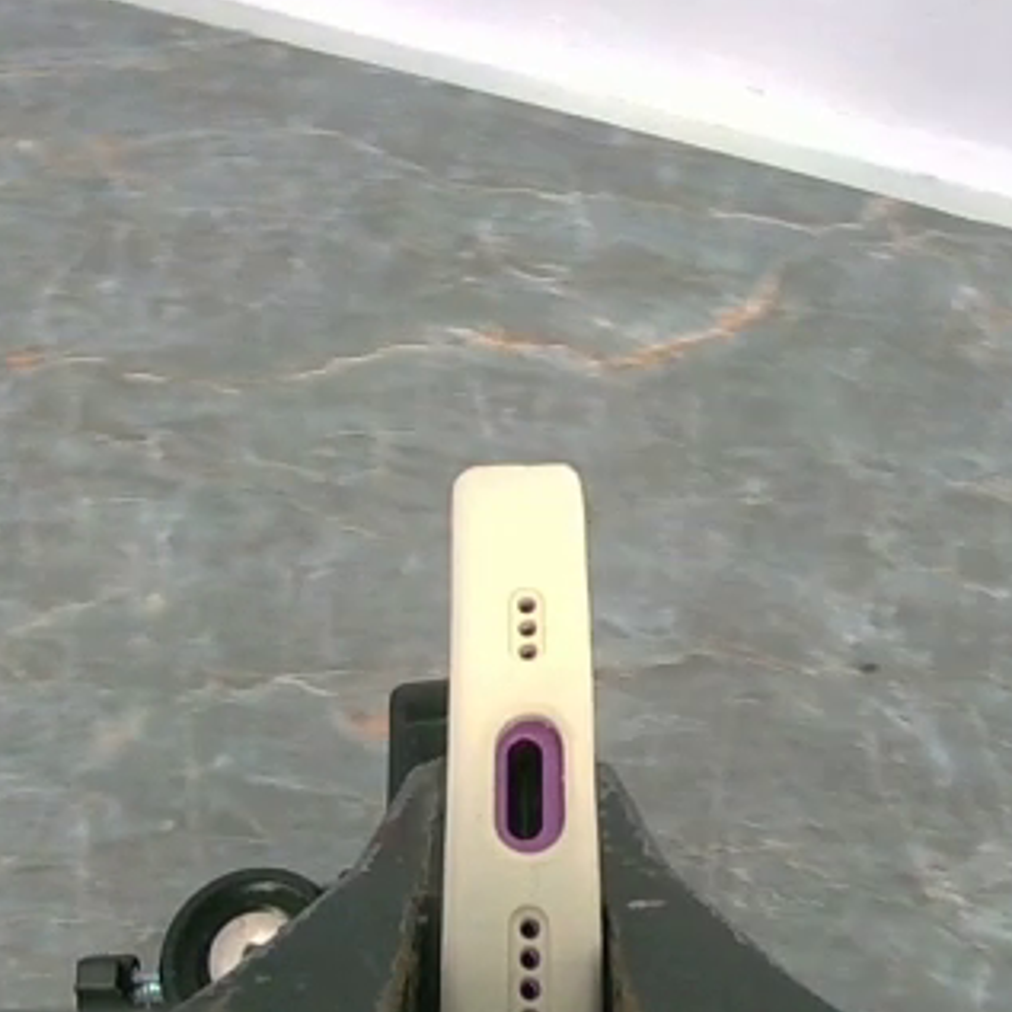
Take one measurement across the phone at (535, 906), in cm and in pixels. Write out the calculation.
True span ≈ 1.2 cm
Edge pixels: (442, 906), (601, 906)
Span in pixels = 601 − 442 = 159 px
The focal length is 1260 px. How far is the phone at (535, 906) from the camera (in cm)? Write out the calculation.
Distance = focal length × true span / span in pixels = 1260 × 1.2 / 159 = 9.5 cm
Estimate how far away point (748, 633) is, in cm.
39.6
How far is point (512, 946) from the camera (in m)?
0.09
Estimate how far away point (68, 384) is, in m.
0.42
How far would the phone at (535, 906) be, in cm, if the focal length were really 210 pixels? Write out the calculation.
Distance = focal length × true span / span in pixels = 210 × 1.2 / 159 = 1.6 cm
